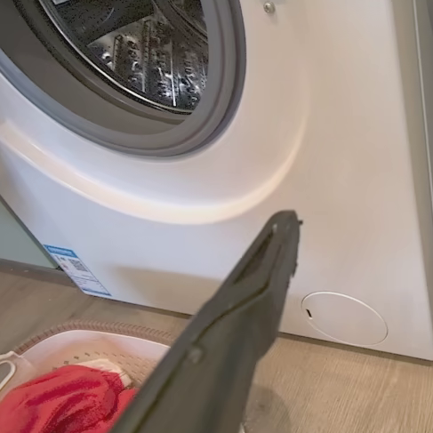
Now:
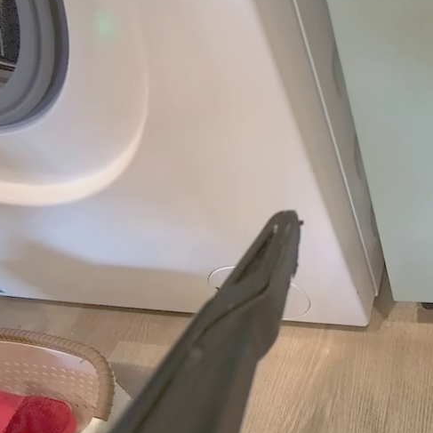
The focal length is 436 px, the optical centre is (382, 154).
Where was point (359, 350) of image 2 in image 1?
[425, 383]
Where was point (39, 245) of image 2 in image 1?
[162, 257]
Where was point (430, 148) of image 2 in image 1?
out of view
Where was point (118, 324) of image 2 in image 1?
hidden
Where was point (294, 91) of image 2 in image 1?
[415, 152]
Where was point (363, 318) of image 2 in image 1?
[432, 353]
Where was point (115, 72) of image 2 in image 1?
[271, 125]
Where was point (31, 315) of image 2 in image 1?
[131, 319]
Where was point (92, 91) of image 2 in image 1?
[248, 137]
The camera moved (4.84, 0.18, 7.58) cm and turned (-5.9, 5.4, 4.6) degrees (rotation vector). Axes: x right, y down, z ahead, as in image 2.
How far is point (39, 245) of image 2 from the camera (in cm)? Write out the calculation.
In image 1: (162, 257)
Lens distortion: too large to triangulate
Depth: about 46.8 cm
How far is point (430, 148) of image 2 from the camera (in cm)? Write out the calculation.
In image 1: out of view, so can't triangulate
Depth: about 30.0 cm
